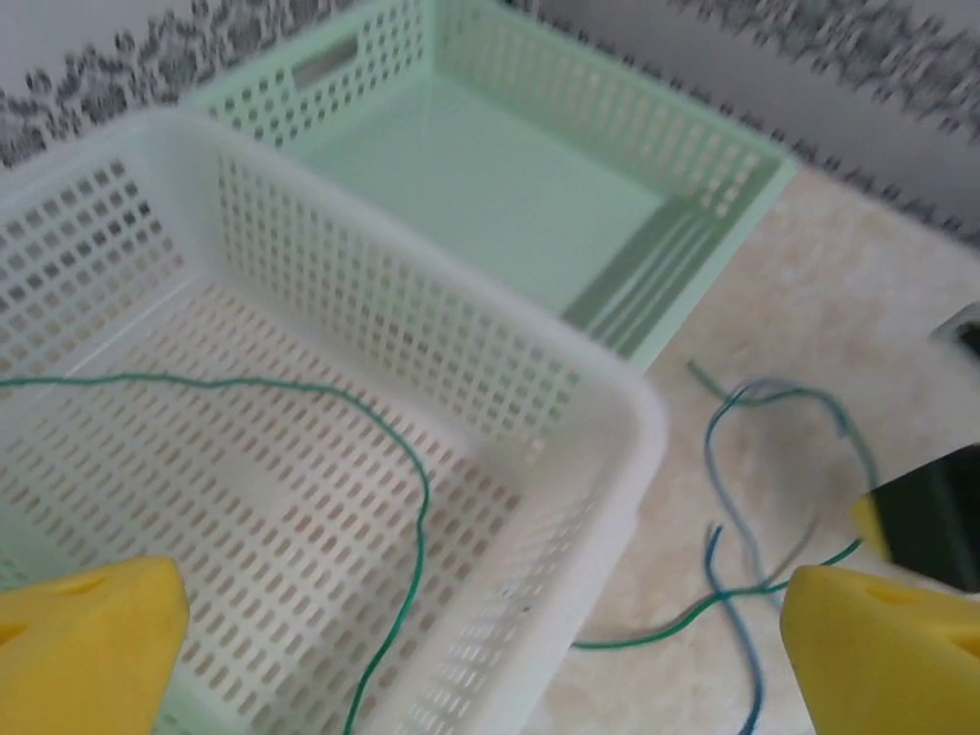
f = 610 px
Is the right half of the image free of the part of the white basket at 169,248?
yes
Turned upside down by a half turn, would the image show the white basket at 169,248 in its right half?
yes
